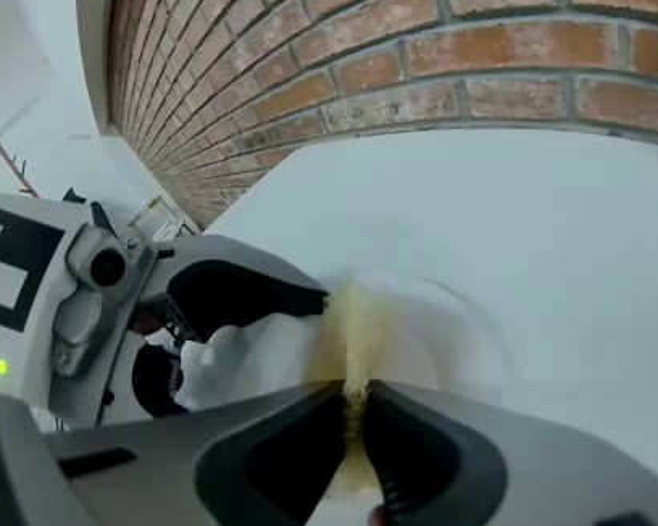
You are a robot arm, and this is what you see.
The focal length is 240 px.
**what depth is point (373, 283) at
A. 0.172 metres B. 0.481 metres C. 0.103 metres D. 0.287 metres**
A.

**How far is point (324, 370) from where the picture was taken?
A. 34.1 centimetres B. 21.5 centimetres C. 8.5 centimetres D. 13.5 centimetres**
D.

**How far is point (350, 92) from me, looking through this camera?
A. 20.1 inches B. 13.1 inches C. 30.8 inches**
B.

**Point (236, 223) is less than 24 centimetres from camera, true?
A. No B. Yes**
A.

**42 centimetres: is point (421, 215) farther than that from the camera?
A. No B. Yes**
A.

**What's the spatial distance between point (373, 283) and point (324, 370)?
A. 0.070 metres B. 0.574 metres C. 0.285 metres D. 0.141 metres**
A.

